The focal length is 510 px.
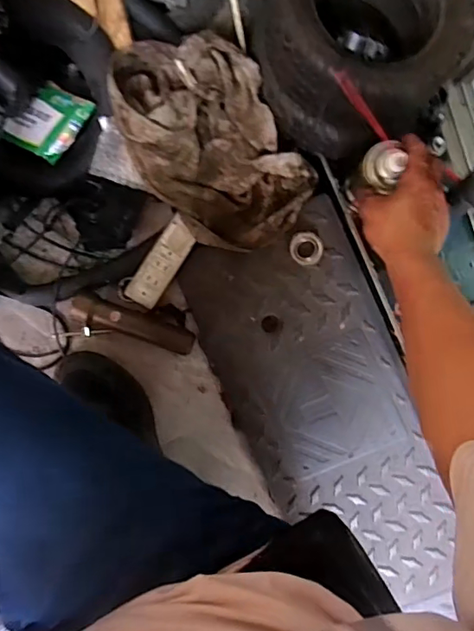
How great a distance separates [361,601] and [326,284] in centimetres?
43.7

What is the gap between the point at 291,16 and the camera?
0.583 meters

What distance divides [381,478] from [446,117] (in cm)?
56.2

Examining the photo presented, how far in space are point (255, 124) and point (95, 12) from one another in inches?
9.77

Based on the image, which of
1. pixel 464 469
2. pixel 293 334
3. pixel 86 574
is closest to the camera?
pixel 464 469

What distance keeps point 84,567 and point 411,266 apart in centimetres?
38.5

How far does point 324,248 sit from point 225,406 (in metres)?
0.281

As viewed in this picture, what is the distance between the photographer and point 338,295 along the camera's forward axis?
0.754m

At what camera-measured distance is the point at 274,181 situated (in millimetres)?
739

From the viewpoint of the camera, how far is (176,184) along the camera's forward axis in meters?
0.719

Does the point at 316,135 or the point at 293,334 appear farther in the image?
the point at 293,334

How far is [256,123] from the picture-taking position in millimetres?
711

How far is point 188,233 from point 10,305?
0.274m

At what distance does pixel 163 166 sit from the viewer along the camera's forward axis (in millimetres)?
697

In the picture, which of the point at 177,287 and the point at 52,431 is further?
the point at 177,287

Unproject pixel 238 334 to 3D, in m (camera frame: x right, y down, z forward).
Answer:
(0.002, 0.029, 0.779)

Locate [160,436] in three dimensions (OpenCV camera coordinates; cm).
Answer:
(-11.4, 18.0, 77.4)

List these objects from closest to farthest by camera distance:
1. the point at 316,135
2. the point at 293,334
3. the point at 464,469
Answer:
the point at 464,469, the point at 316,135, the point at 293,334

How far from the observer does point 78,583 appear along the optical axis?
1.242 ft

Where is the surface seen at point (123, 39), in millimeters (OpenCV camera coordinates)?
(-155, -377, 703)

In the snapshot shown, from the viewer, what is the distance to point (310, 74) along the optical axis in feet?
1.986

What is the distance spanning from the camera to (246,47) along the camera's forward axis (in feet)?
2.296

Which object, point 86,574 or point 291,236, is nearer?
point 86,574
